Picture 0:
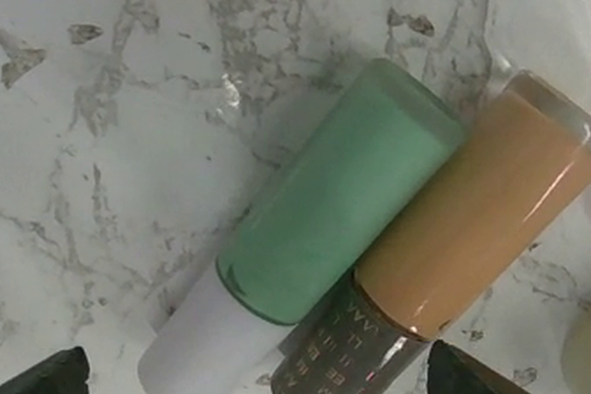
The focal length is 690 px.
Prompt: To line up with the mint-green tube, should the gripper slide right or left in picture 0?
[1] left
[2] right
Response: [2] right

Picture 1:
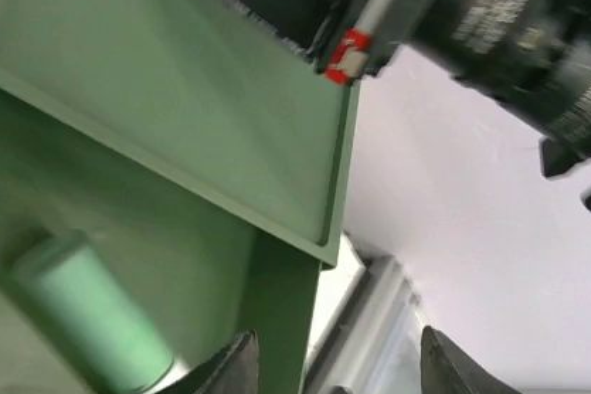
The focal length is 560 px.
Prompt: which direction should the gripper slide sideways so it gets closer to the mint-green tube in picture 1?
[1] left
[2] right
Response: [1] left

